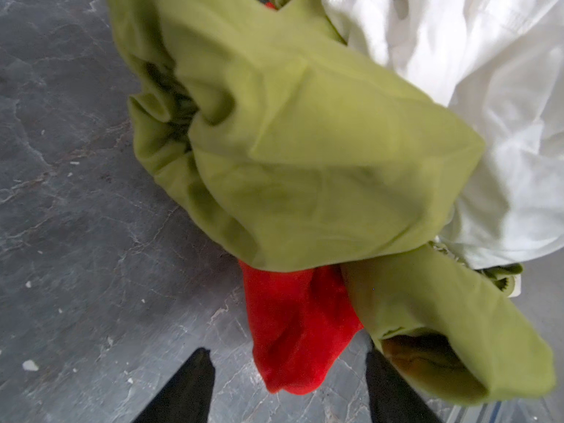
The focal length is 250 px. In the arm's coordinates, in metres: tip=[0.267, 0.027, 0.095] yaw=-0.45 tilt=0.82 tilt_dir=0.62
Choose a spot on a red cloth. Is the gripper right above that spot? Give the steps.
Red cloth: pixel (287, 319)
Where the gripper would land: (260, 344)
Offset right in the picture ≈ 0.010 m
Offset up in the picture ≈ 0.011 m
Picture right, in the arm's axes = (cos(yaw), sin(yaw)) = (cos(-0.45), sin(-0.45)) = (0.900, -0.435)
Picture up, in the arm's axes = (-sin(yaw), cos(yaw)) = (0.435, 0.900)
Move = offset right × picture right + offset up × picture up = 0.010 × (0.900, -0.435) + 0.011 × (0.435, 0.900) = (0.014, 0.006) m
Target = tip + move = (0.267, 0.027) + (0.014, 0.006) = (0.281, 0.033) m
Length of the move = √(0.014² + 0.006²) = 0.015 m
Lined up (within 0.02 m)? 0.015 < 0.02, so yes
